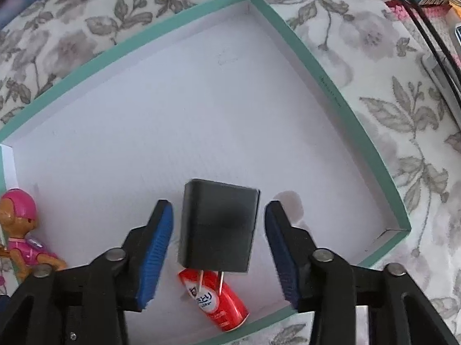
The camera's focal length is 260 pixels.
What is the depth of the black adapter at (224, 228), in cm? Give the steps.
True span ≈ 3.9 cm
Endpoints: (182, 222), (253, 232)
Span in pixels = √((253 - 182)² + (232 - 222)²) = 72 px
Distance = focal length × true span / span in pixels = 260 × 3.9 / 72 = 14.1 cm
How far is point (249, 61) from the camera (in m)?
0.20
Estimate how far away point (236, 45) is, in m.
0.21
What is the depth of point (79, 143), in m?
0.20
